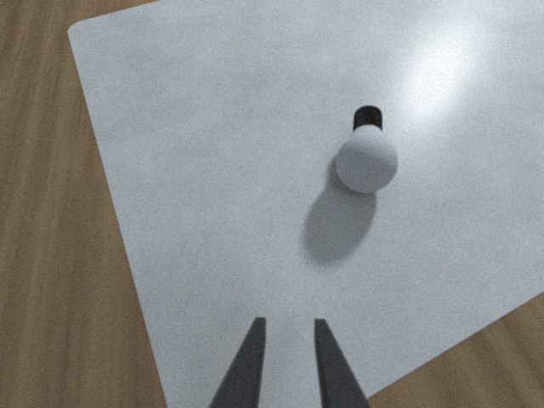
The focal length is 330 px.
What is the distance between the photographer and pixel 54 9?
0.812 feet

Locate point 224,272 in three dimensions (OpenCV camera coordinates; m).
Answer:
(-0.020, 0.028, 0.135)

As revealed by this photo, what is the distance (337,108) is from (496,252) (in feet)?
0.345

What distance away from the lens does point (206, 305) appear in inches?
5.06

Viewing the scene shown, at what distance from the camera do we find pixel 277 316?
0.126m

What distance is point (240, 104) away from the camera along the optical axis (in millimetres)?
188

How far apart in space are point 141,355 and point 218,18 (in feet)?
0.729

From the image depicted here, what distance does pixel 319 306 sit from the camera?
0.127m

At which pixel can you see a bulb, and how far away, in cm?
(367,154), 13.4 cm

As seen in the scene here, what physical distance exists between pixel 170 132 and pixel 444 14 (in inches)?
8.22

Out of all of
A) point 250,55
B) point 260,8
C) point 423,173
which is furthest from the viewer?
point 260,8

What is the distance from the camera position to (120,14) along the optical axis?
9.51 inches

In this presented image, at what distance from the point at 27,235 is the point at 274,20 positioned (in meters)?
0.201

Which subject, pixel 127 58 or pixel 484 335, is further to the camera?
pixel 127 58

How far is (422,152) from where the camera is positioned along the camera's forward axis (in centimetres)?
16.6

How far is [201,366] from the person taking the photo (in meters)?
0.117

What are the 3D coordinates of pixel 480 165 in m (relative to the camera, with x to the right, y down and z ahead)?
(0.103, -0.019, 0.161)

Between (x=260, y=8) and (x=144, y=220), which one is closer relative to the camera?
(x=144, y=220)
